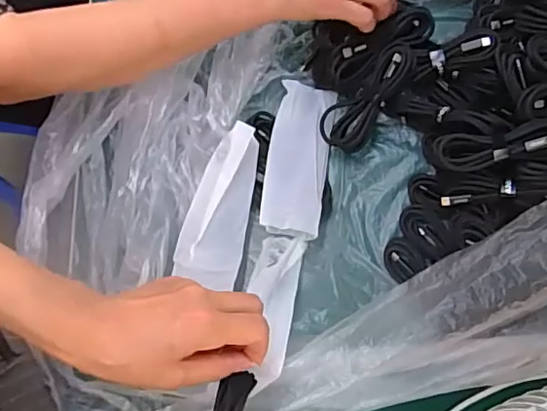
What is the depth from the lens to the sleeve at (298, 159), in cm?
50.4
